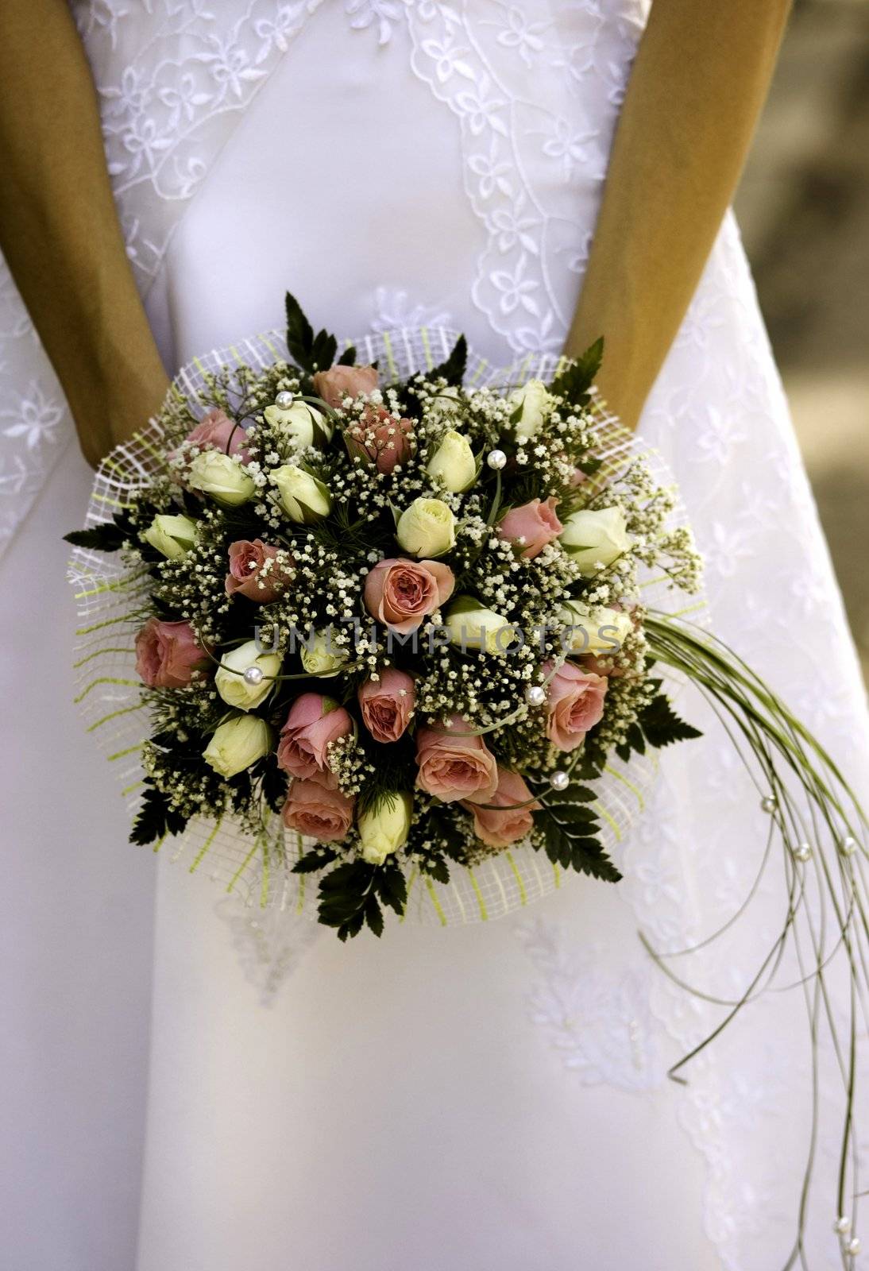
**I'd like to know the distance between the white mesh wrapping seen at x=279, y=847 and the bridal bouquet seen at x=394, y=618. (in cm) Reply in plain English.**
It's about 15.3 centimeters.

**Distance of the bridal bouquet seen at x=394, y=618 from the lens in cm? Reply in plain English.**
Roughly 63.3 centimeters from the viewpoint.

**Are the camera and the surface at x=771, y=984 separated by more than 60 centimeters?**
yes

